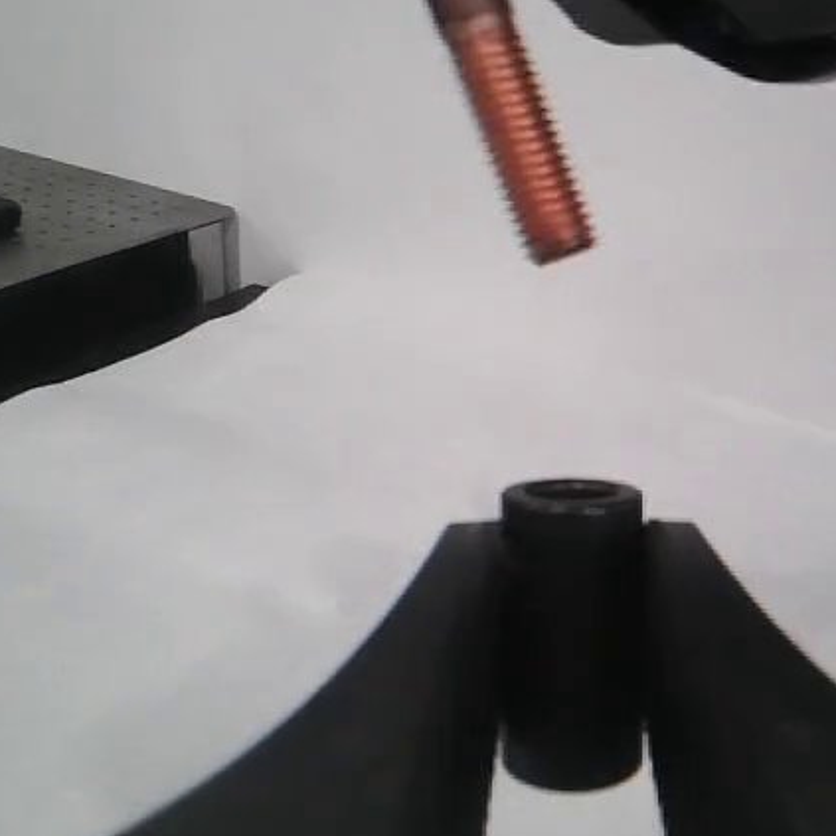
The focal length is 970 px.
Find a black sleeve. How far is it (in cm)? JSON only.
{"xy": [574, 663], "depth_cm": 10.8}
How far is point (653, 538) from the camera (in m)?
0.109
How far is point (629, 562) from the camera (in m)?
0.110
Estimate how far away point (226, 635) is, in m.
0.468
